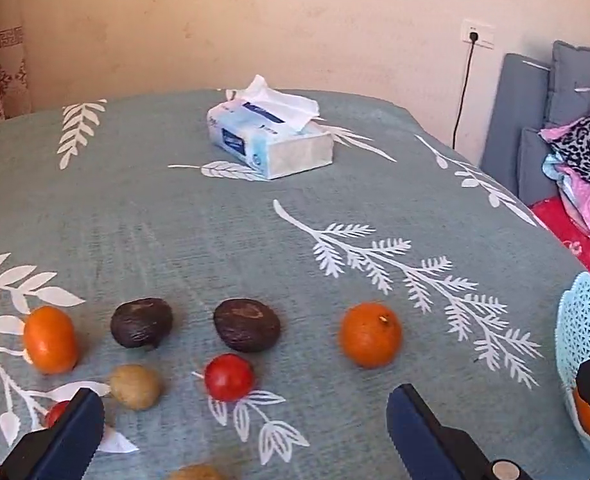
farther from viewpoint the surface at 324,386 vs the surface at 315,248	the surface at 315,248
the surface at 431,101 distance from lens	139 centimeters
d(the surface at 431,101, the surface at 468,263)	125 centimeters
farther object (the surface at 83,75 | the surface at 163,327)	the surface at 83,75
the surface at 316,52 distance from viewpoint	117 centimeters
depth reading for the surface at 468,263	34 centimeters
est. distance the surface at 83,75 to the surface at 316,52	72 centimeters
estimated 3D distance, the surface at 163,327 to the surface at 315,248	15 centimeters
